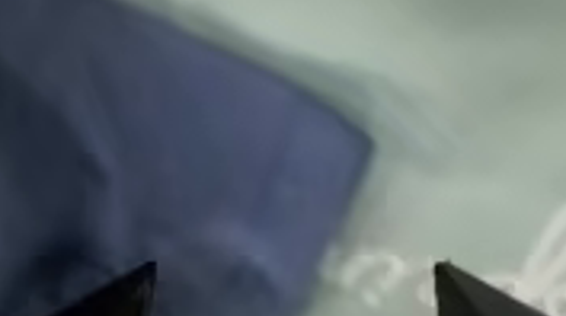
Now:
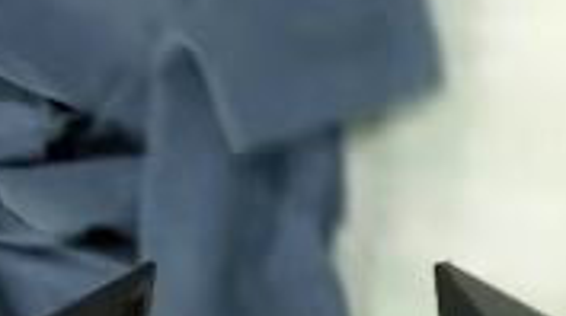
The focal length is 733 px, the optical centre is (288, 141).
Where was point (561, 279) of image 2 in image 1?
out of view
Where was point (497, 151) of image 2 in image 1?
out of view
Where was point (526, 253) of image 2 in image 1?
out of view
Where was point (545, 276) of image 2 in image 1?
out of view
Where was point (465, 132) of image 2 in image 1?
out of view
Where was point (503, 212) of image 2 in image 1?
out of view
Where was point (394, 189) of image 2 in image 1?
out of view
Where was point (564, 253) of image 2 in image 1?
out of view
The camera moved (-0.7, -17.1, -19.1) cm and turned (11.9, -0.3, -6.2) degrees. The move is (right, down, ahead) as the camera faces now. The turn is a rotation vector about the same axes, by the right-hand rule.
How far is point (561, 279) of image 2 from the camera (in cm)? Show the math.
In image 1: out of view, so can't triangulate
Depth ≈ 26.0 cm
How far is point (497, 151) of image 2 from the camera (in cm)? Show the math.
In image 1: out of view, so can't triangulate
Depth ≈ 25.6 cm
